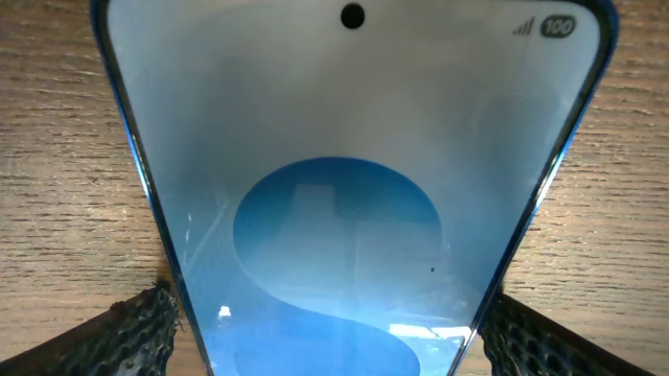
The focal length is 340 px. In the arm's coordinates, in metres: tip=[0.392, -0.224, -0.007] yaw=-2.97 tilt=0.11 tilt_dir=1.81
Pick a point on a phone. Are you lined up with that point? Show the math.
Phone: pixel (351, 128)
Going straight down, the gripper lands at: (331, 308)
Offset right in the image ≈ 0.003 m
Offset up in the image ≈ 0.057 m
Image right, in the arm's axes = (cos(yaw), sin(yaw)) = (cos(-2.97), sin(-2.97)) = (-0.985, -0.171)
Image up, in the arm's axes = (-sin(yaw), cos(yaw)) = (0.171, -0.985)
Move = offset right * image right + offset up * image up = 0.003 * (-0.985, -0.171) + 0.057 * (0.171, -0.985) = (0.007, -0.057) m
Target = tip + move = (0.392, -0.224) + (0.007, -0.057) = (0.399, -0.281) m
Length of the move = sqrt(0.007^2 + (-0.057)^2) = 0.057 m
Lined up (within 0.02 m)? 0.057 >= 0.02, so no
